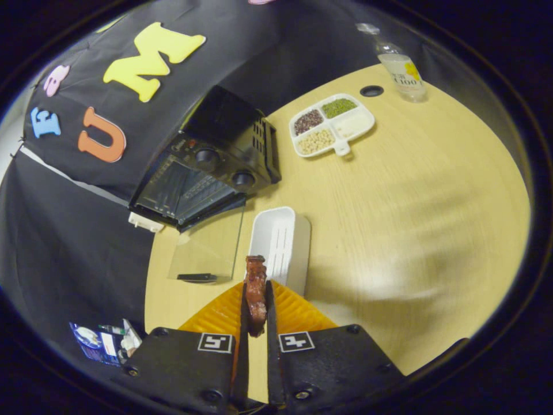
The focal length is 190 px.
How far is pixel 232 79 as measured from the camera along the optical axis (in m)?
0.422

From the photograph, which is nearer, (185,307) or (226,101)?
(226,101)

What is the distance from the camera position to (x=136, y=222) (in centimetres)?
59.9

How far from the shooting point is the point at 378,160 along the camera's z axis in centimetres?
22.7

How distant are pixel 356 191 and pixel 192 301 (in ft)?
1.417

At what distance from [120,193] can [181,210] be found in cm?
70.0

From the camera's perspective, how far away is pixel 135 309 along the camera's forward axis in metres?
0.655

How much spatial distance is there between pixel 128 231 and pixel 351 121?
3.758ft

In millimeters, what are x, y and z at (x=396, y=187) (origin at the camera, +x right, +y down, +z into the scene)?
(151, -29, 194)

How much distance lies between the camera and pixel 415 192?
0.569 ft

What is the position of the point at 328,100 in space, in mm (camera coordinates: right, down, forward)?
(114, -255, 314)

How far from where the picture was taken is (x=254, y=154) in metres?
0.301

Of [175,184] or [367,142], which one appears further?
[175,184]

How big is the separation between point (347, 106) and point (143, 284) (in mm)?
1224

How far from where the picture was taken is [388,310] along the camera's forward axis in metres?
0.137

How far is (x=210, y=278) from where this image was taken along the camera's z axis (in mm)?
282

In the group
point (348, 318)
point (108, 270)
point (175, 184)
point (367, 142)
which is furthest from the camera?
point (108, 270)

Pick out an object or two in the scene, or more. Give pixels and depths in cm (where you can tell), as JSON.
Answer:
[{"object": "white divided dish", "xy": [332, 124], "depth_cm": 28.3}, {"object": "white rectangular tray", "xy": [282, 242], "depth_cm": 25.7}, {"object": "black toaster oven", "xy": [212, 167], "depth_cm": 25.3}, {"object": "clear bottle", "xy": [399, 66]}]
